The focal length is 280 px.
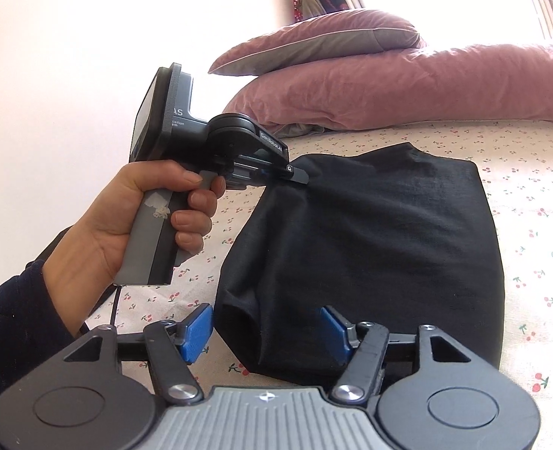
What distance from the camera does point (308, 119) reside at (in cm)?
68.9

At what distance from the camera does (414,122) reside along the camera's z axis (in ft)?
1.776

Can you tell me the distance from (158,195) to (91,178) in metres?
1.242

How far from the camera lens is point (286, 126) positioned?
77.5 centimetres

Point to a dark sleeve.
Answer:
(7, 327)

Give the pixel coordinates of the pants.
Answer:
(369, 233)

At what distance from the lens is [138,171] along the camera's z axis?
0.639ft

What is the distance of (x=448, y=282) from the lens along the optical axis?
0.167 meters

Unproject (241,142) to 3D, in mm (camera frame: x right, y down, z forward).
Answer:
(-29, -68, 224)

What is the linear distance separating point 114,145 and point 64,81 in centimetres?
45.2

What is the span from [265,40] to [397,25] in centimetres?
39.3

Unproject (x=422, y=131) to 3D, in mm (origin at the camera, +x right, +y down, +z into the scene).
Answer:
(305, -199, 510)

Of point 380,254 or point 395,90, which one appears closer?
point 380,254

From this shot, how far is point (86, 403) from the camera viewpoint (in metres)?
0.042

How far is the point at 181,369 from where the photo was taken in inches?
2.50

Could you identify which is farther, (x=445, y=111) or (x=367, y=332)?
(x=445, y=111)

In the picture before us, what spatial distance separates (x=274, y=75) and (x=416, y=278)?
77.0 cm

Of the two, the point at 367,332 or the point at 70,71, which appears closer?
the point at 367,332

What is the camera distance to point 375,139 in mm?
546
